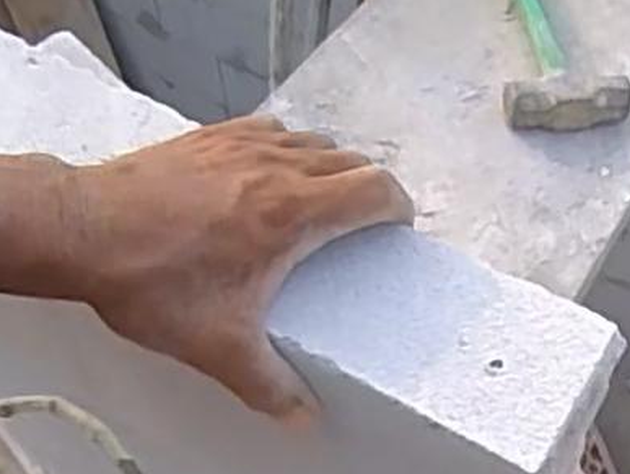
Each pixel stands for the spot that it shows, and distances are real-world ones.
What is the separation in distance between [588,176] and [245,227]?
1.614 ft

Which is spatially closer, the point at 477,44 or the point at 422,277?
the point at 422,277

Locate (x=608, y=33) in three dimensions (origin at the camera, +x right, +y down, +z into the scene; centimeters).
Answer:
(26.7, -18.6, 89.7)

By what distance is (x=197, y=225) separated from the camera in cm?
36.8

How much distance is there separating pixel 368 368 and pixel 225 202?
81mm

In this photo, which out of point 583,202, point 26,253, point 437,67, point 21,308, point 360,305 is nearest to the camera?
point 26,253

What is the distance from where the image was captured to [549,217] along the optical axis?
778 mm

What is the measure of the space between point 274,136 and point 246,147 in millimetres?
17

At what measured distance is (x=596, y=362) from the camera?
1.243 feet

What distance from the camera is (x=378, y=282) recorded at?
1.311 feet

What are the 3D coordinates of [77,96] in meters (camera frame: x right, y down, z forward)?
(-0.106, -0.063, 0.464)

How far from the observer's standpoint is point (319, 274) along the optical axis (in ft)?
1.322

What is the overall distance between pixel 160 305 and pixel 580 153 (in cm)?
52.8

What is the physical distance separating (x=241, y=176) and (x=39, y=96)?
134 millimetres

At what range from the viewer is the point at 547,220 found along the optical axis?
774mm

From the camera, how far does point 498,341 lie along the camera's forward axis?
38.2cm

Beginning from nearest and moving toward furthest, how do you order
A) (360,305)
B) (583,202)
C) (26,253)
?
(26,253), (360,305), (583,202)

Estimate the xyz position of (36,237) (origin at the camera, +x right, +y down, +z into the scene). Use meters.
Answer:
(-0.094, 0.000, 0.354)

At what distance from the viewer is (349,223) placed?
39.1cm

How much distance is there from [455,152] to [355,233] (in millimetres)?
418

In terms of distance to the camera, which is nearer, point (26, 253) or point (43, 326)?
point (26, 253)

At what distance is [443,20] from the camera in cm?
90.9

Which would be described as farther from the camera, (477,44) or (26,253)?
(477,44)
